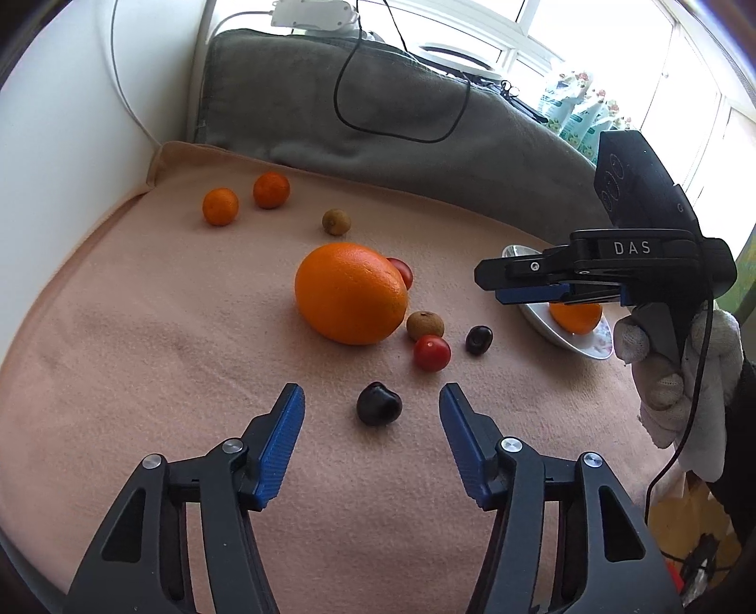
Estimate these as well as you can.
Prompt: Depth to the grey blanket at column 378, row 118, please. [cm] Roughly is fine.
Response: About 30 cm.

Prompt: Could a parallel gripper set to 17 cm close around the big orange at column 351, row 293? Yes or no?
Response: yes

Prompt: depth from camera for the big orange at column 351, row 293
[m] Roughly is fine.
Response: Looks like 0.16 m.

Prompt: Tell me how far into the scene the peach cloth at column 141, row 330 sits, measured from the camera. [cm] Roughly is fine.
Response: About 15 cm.

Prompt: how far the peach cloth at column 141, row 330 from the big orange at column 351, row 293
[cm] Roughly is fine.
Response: Around 14 cm, point to point.

